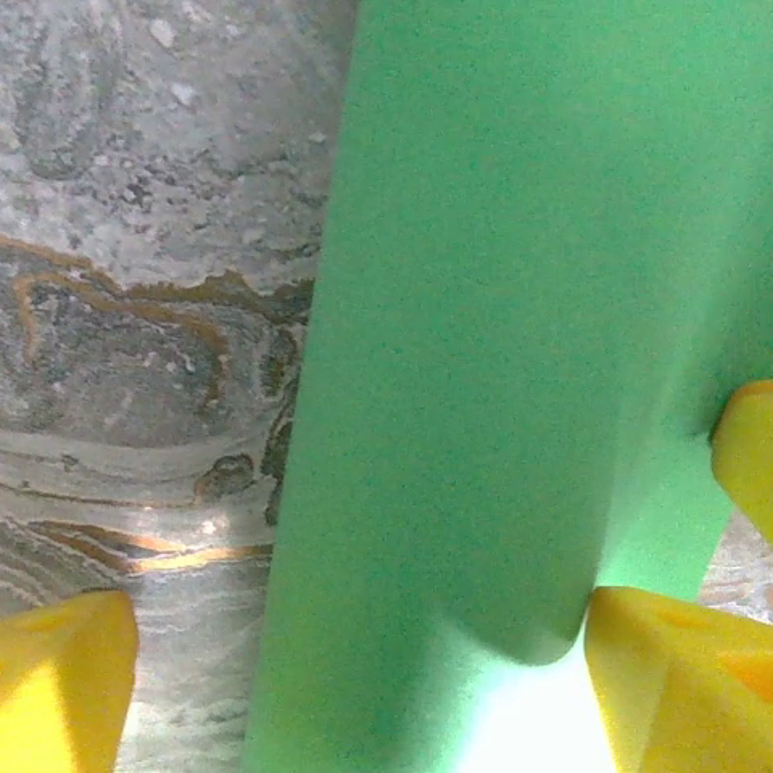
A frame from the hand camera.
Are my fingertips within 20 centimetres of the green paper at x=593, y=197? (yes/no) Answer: Yes.
